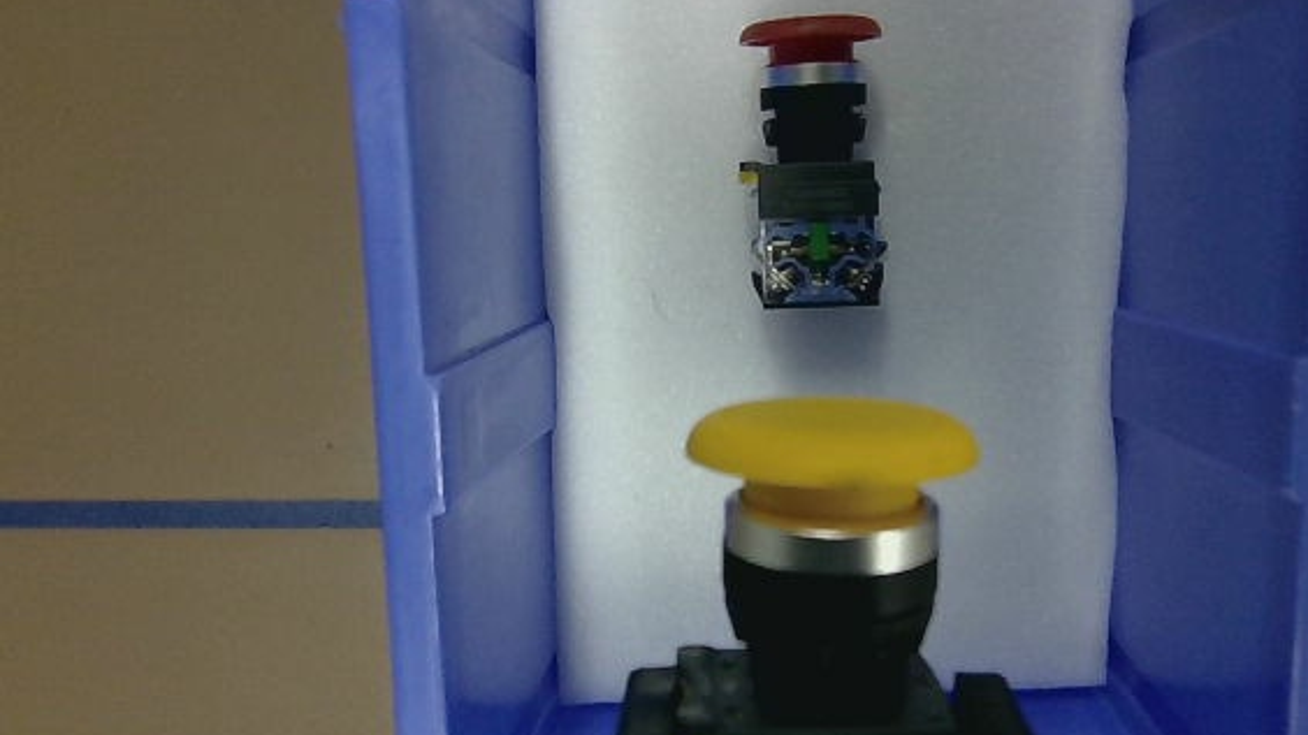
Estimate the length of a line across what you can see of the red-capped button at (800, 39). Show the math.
Actual size ≈ 3.7 cm
Opposite edges: (743, 43), (879, 35)
Apparent size = sqrt((879 - 743)^2 + (43 - 35)^2) = 136 px
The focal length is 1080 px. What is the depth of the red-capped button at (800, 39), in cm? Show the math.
Distance = focal length * actual size / apparent size = 1080 * 3.7 / 136 = 29.4 cm
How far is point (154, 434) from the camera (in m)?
0.359
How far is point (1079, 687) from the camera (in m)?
0.337
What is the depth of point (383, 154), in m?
0.213
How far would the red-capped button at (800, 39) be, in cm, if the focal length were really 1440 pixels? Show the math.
Distance = focal length * actual size / apparent size = 1440 * 3.7 / 136 = 39.2 cm
